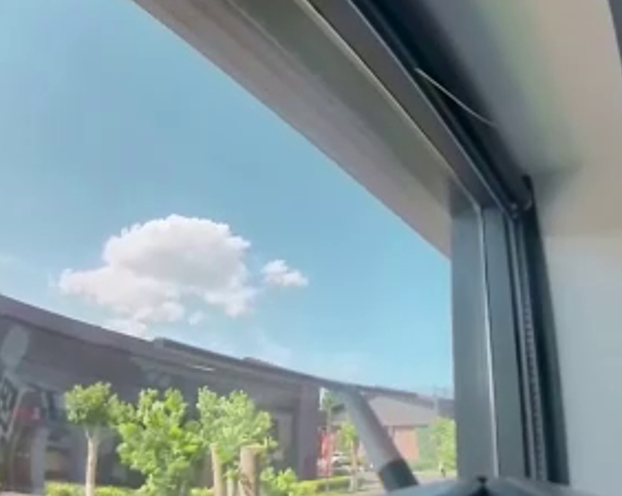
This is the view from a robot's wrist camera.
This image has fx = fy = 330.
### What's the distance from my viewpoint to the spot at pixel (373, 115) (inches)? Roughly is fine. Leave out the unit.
22

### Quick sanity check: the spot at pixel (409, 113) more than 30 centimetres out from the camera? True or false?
True.

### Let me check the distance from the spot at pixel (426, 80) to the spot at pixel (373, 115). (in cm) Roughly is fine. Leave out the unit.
13

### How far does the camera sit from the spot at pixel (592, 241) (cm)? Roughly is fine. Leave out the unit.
50

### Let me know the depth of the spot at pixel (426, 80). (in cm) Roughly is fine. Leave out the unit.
43

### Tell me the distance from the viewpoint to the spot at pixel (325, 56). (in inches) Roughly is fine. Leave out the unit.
19

